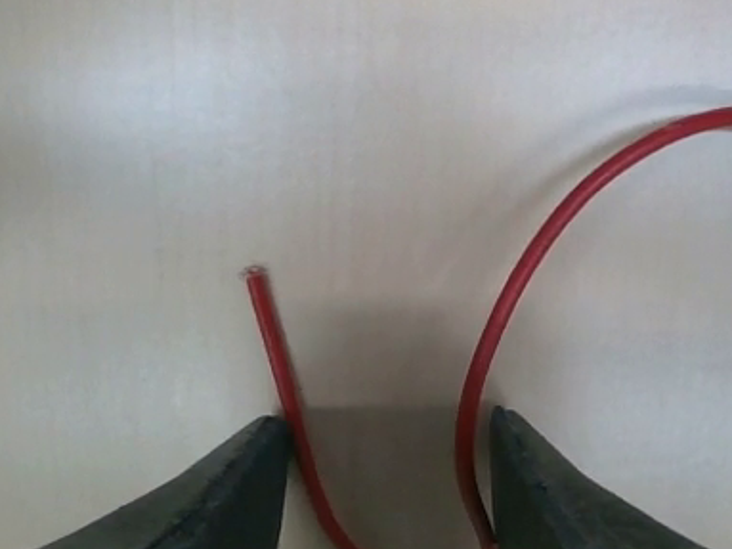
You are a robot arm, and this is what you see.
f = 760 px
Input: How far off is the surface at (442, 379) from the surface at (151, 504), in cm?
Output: 6.8 centimeters
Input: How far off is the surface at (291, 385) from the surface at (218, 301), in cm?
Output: 2.2 centimeters
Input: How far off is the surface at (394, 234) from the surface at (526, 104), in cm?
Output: 3.4 centimeters
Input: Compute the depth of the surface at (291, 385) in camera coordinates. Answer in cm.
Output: 15.0 centimeters
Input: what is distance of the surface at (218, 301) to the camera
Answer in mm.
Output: 151 millimeters
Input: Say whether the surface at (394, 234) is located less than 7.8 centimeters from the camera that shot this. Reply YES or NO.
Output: NO
